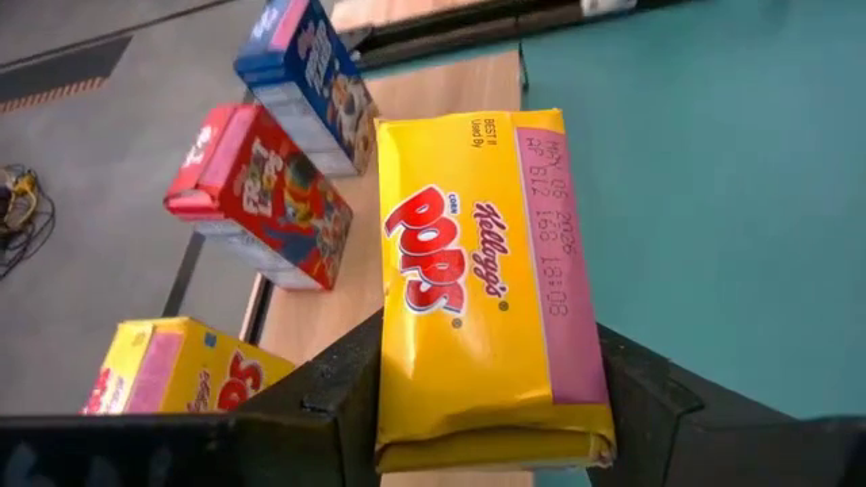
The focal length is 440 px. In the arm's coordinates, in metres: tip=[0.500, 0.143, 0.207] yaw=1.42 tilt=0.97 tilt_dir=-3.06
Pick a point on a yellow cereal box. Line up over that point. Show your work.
Yellow cereal box: at (494, 390)
Going straight down, the gripper lands at: (477, 323)
Offset right in the picture ≈ 0.009 m
Offset up in the picture ≈ -0.024 m
Picture right, in the arm's axes = (cos(yaw), sin(yaw)) = (cos(1.42), sin(1.42)) = (0.150, 0.989)
Picture up, in the arm's axes = (-sin(yaw), cos(yaw)) = (-0.989, 0.150)
Move = offset right × picture right + offset up × picture up = 0.009 × (0.150, 0.989) + (-0.024) × (-0.989, 0.150) = (0.025, 0.005) m
New position = tip + move = (0.500, 0.143) + (0.025, 0.005) = (0.525, 0.148) m
Distance to move = √(0.025² + 0.005²) = 0.025 m
Lined up already (within 0.02 m)? 0.025 ≥ 0.02, so no
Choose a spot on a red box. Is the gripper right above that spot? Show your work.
Red box: at (260, 202)
Going straight down, the gripper lands at: (477, 323)
Offset right in the picture ≈ -0.138 m
Offset up in the picture ≈ 0.119 m
Picture right, in the arm's axes = (cos(yaw), sin(yaw)) = (cos(1.42), sin(1.42)) = (0.150, 0.989)
Picture up, in the arm's axes = (-sin(yaw), cos(yaw)) = (-0.989, 0.150)
Move = offset right × picture right + offset up × picture up = -0.138 × (0.150, 0.989) + 0.119 × (-0.989, 0.150) = (-0.138, -0.119) m
New position = tip + move = (0.500, 0.143) + (-0.138, -0.119) = (0.362, 0.024) m
Distance to move = √((-0.138)² + (-0.119)²) = 0.182 m
Lined up (within 0.02 m)? 0.182 ≥ 0.02, so no
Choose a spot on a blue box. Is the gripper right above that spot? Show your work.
Blue box: at (295, 68)
Going straight down, the gripper lands at: (477, 323)
Offset right in the picture ≈ -0.121 m
Offset up in the picture ≈ 0.211 m
Picture right, in the arm's axes = (cos(yaw), sin(yaw)) = (cos(1.42), sin(1.42)) = (0.150, 0.989)
Picture up, in the arm's axes = (-sin(yaw), cos(yaw)) = (-0.989, 0.150)
Move = offset right × picture right + offset up × picture up = -0.121 × (0.150, 0.989) + 0.211 × (-0.989, 0.150) = (-0.227, -0.088) m
New position = tip + move = (0.500, 0.143) + (-0.227, -0.088) = (0.273, 0.055) m
Distance to move = √((-0.227)² + (-0.088)²) = 0.243 m
Lined up (within 0.02 m)? 0.243 ≥ 0.02, so no
